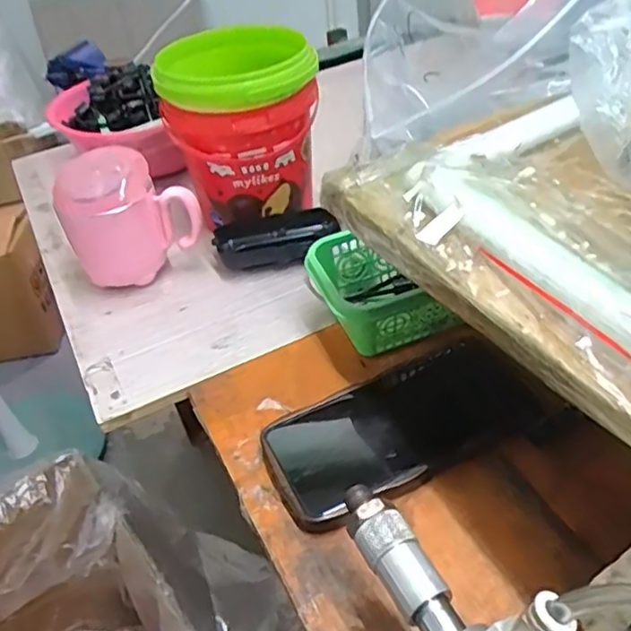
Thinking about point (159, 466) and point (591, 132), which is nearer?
point (591, 132)

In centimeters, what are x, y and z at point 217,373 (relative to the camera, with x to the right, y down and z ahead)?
(-7.2, 4.2, 45.4)

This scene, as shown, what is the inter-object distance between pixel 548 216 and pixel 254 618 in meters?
0.429

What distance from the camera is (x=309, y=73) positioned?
19.70 inches

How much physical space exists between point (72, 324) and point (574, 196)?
0.383m

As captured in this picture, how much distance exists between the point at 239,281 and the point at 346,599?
0.936 ft

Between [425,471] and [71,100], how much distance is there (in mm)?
579

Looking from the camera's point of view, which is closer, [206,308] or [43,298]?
[206,308]

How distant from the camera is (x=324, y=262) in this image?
0.462m

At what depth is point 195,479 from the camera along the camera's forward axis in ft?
3.949

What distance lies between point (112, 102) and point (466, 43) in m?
0.358

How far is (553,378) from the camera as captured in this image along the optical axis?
0.248 m

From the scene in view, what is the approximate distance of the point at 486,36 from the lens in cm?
59.5

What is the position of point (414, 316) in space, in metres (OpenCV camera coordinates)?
(0.068, 0.001, 0.425)

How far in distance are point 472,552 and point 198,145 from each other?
1.256ft

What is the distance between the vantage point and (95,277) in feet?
1.737

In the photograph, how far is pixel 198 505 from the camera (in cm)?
116.2

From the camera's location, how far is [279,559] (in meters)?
0.337

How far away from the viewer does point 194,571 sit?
0.730m

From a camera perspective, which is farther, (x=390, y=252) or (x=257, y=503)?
(x=257, y=503)

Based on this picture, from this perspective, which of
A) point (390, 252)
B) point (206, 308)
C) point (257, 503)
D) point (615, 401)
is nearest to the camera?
point (615, 401)

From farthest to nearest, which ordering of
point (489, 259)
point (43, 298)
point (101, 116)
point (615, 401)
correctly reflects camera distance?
point (43, 298)
point (101, 116)
point (489, 259)
point (615, 401)

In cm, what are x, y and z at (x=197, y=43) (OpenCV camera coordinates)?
(-10.3, -23.7, 54.3)
